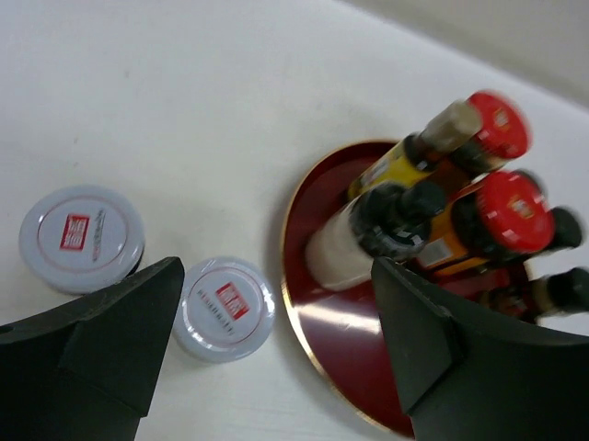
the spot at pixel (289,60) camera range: 0.432 m.
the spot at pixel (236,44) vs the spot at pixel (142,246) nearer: The spot at pixel (142,246).
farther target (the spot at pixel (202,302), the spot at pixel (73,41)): The spot at pixel (73,41).
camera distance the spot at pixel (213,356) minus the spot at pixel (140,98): -0.144 m.
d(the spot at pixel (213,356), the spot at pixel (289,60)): 0.361 m.
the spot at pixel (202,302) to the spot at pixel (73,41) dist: 0.307 m.
